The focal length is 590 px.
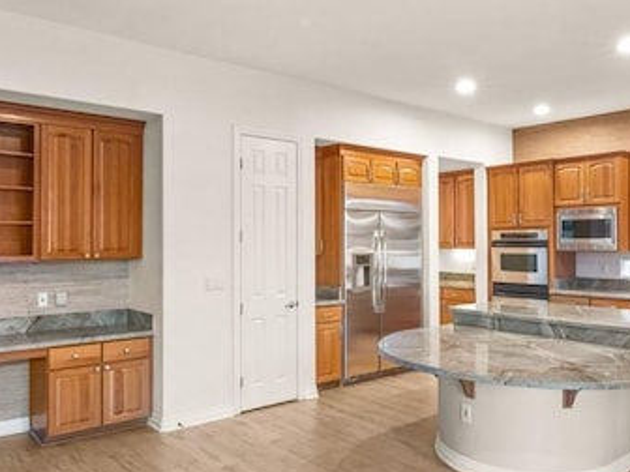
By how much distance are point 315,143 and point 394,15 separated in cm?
199

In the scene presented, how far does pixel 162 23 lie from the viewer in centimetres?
400

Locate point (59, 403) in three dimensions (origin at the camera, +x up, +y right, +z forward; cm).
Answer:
(-118, -179, 413)

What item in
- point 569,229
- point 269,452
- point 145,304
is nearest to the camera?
point 269,452

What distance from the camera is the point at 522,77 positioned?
5221 mm

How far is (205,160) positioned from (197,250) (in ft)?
2.35

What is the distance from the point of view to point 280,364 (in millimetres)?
5174

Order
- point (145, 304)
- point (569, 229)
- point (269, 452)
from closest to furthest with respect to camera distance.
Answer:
1. point (269, 452)
2. point (145, 304)
3. point (569, 229)

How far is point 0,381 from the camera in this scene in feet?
14.4

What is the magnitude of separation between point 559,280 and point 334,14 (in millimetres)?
4364

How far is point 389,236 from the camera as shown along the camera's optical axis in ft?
19.9

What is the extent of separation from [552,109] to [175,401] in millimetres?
4958

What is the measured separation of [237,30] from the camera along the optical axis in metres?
4.12

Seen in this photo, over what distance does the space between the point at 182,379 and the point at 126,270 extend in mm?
1074

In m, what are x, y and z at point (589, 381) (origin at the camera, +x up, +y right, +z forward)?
(-0.71, 1.34, 2.82)

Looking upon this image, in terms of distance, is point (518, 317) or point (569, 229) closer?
point (518, 317)

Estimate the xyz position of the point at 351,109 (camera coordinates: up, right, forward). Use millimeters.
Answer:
(1222, 358, 5723)

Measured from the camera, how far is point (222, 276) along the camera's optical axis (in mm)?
4791

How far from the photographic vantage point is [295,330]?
5.29 meters

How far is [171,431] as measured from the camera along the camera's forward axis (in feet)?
14.5

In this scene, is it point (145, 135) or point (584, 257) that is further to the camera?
point (584, 257)

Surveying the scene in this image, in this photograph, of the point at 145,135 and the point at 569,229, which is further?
the point at 569,229

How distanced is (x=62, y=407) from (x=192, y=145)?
214 centimetres
